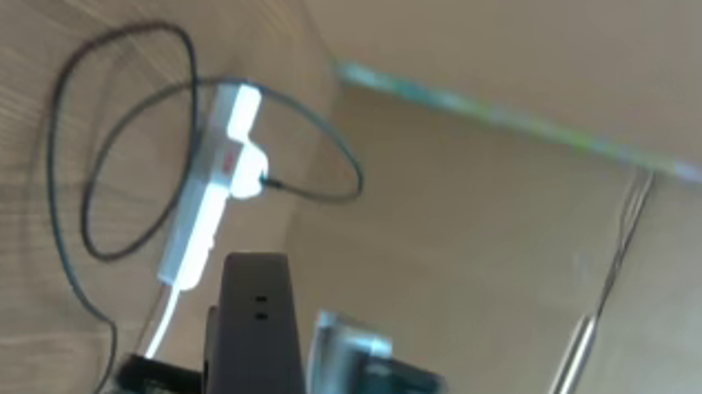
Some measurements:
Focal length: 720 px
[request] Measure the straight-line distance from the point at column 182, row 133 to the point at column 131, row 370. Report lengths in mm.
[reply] The actual distance between the point at column 182, row 133 and the point at column 131, row 370 is close to 312 mm.
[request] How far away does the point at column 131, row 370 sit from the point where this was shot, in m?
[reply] The distance from the camera to the point at column 131, row 370 is 0.354 m.
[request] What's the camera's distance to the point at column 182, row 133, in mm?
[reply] The point at column 182, row 133 has a depth from the camera of 627 mm.
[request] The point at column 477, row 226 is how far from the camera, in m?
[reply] The z-distance from the camera to the point at column 477, row 226 is 1.063 m.
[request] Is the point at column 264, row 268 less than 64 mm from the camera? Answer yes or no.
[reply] No
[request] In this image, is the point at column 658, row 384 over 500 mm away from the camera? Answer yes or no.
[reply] Yes
